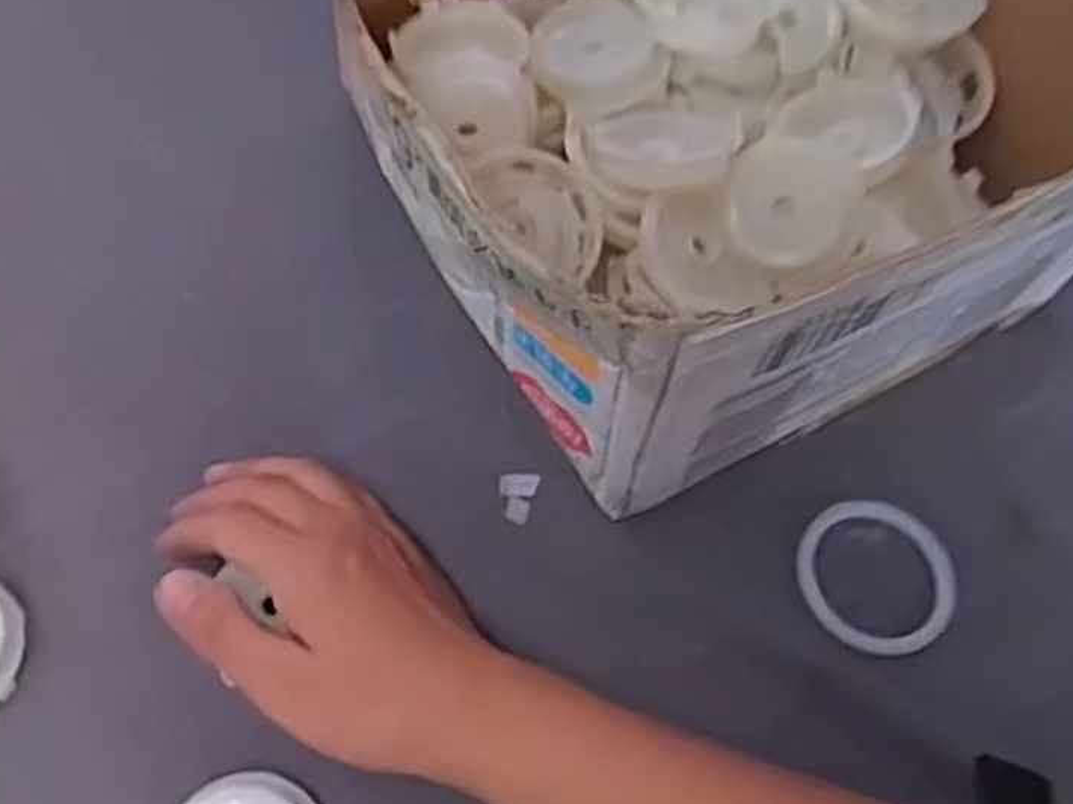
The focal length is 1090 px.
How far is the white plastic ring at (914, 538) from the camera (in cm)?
42.1
